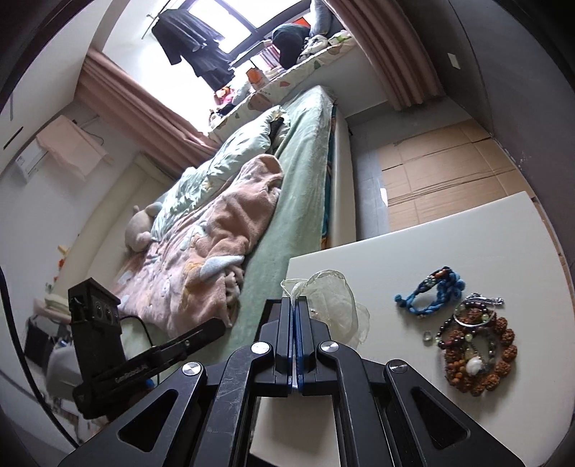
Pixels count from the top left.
For the spot at pixel (272, 174) versus the spot at pixel (461, 247), the deeper object is the spot at pixel (272, 174).
Relative to the camera, the spot at pixel (172, 134) sits at a depth of 163 cm.
The spot at pixel (307, 92) lies at roughly 118 cm from the camera.
